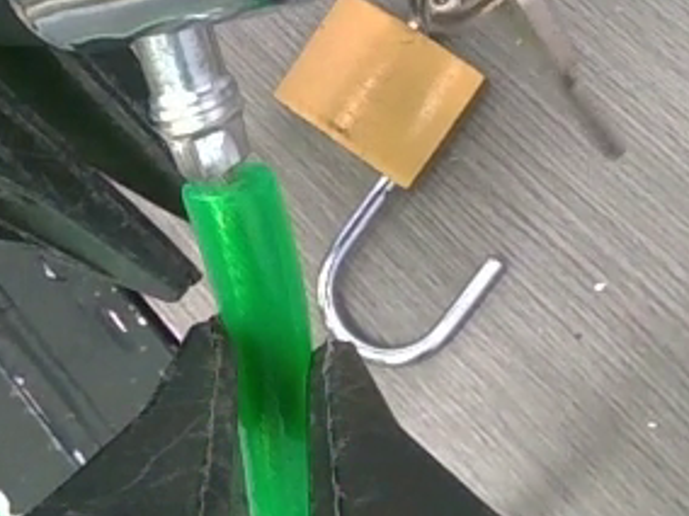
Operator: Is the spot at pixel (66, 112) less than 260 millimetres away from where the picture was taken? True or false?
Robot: true
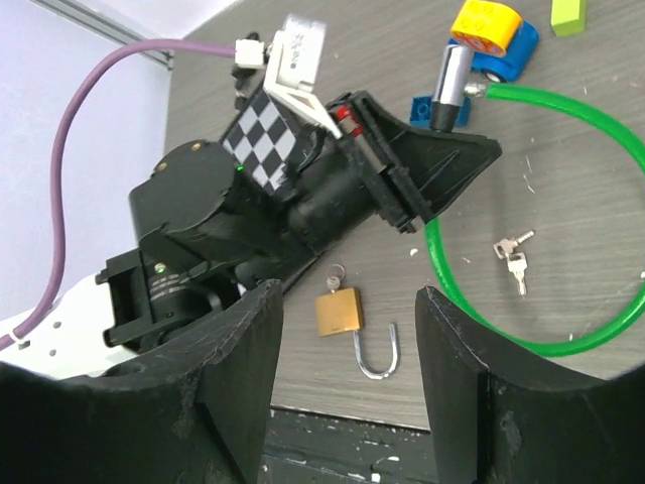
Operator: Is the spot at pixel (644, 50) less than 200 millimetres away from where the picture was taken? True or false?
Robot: false
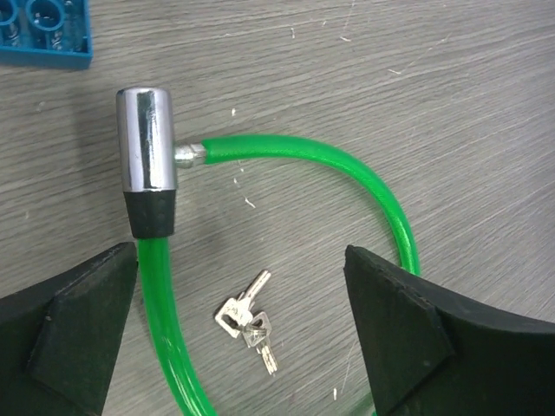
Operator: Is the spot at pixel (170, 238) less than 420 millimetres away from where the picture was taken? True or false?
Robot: true
